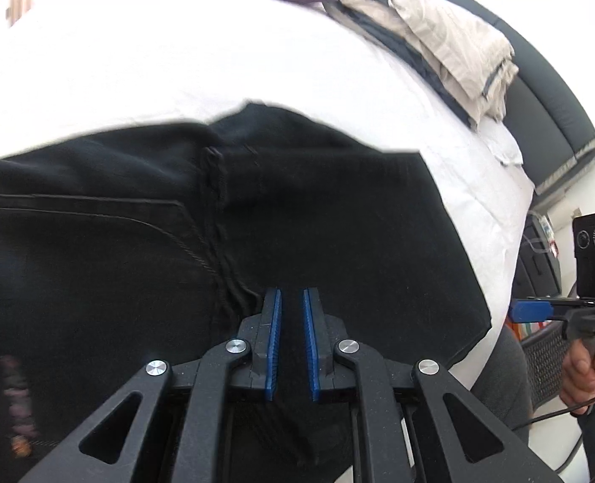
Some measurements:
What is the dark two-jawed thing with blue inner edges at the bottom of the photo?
A gripper

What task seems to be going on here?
Someone seems to be using grippers to handle or fold clothing on a bed.

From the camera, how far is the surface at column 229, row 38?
Estimated at 28.4 cm.

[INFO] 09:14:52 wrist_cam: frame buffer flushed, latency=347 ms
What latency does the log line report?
347 ms

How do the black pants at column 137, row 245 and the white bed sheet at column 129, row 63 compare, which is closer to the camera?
That's the black pants.

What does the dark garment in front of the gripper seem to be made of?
It seems to be made of woven fabric, possibly denim.

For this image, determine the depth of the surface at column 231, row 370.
Roughly 6.8 cm from the viewpoint.

